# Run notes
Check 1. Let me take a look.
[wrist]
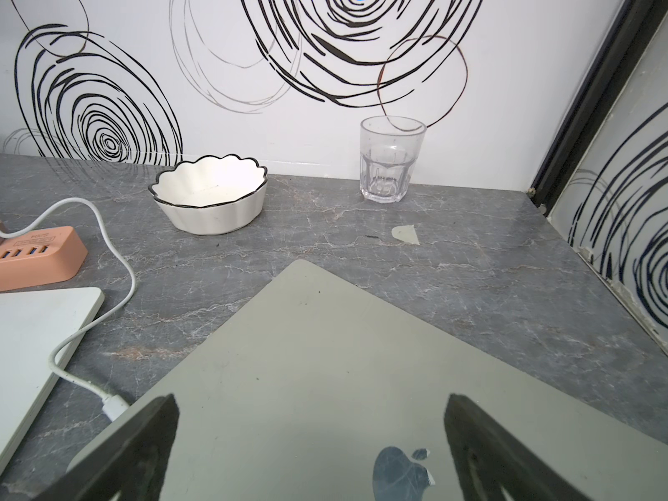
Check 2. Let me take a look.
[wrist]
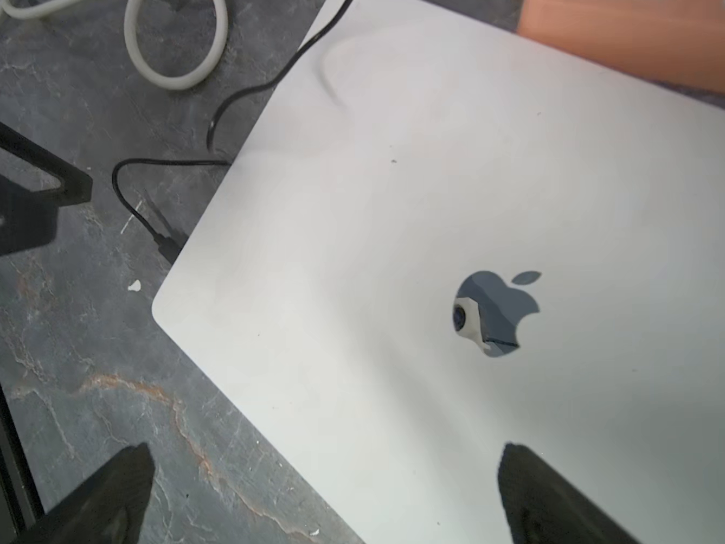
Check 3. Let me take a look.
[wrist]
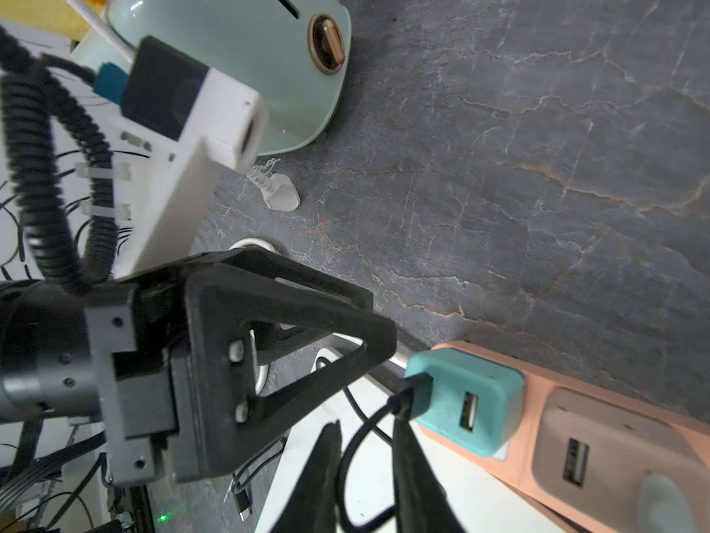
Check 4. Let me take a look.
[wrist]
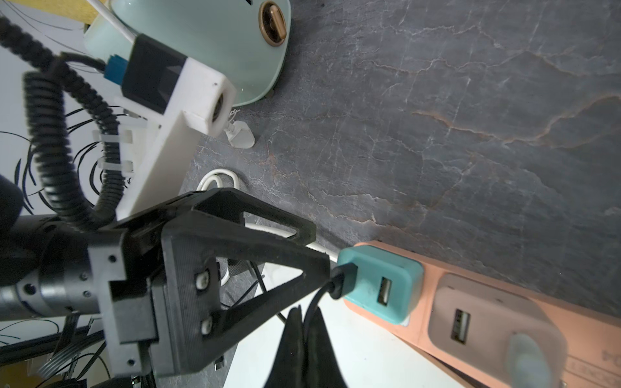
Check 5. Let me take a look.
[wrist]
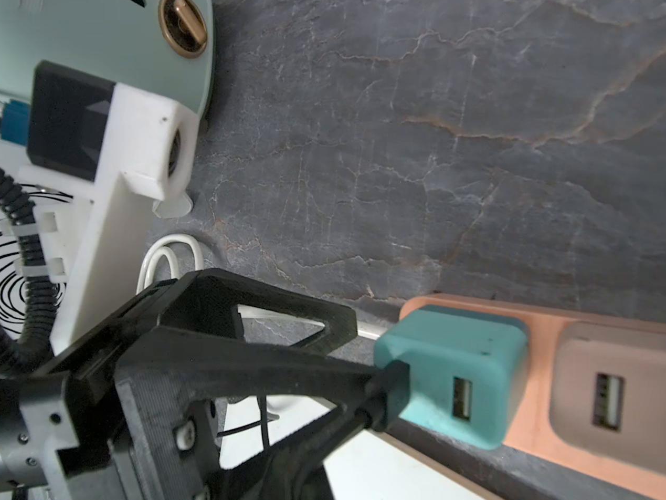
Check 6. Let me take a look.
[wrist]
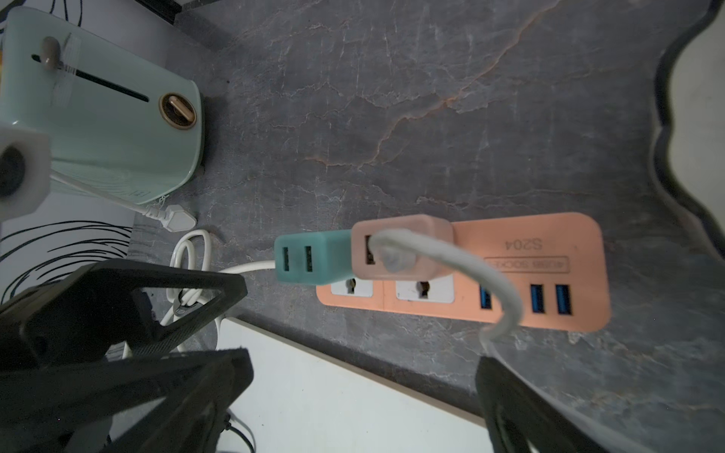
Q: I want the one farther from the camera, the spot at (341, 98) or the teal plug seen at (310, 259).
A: spot at (341, 98)
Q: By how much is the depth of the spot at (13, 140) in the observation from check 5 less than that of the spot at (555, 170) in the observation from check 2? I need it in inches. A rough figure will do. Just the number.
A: 2
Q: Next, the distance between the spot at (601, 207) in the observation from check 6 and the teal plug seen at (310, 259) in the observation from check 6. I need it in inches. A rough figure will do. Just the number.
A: 6
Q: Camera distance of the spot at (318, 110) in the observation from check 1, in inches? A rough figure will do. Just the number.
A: 18
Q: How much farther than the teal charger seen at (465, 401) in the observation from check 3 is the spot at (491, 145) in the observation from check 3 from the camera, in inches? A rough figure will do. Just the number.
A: 3
